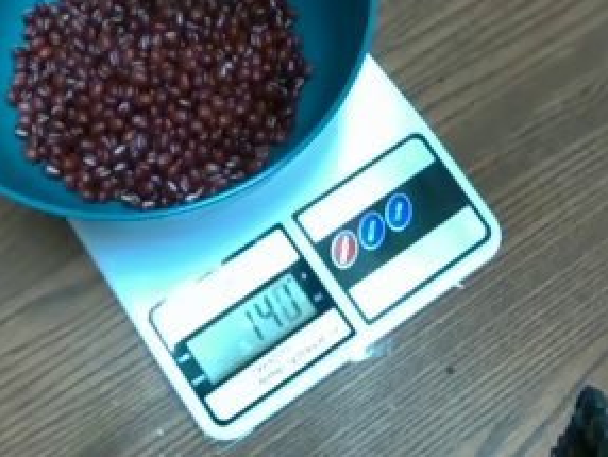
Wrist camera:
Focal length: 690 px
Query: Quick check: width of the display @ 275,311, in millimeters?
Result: Just about 22 millimeters.
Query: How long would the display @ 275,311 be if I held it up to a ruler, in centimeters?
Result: It's about 5.3 centimeters long.
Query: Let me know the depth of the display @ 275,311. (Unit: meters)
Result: Depth: 0.289 meters.
